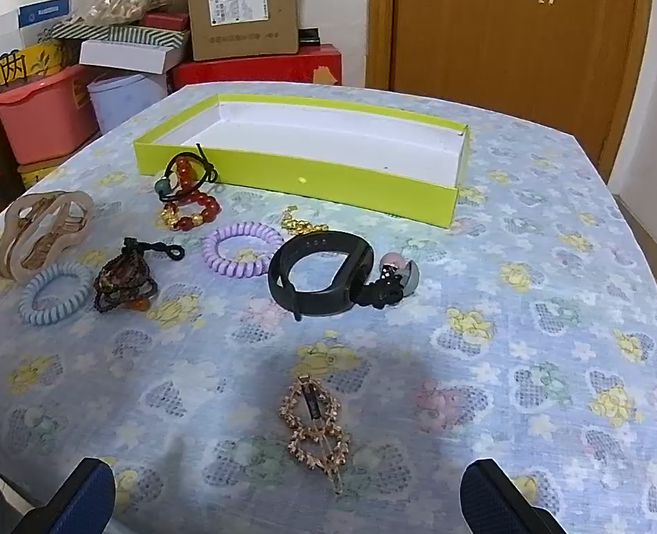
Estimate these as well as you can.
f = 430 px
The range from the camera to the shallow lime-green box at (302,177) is 0.316 m.
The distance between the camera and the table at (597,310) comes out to 0.244 m.
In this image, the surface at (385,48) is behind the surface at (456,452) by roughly 0.884 m.
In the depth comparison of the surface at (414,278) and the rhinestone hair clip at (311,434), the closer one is the rhinestone hair clip at (311,434).
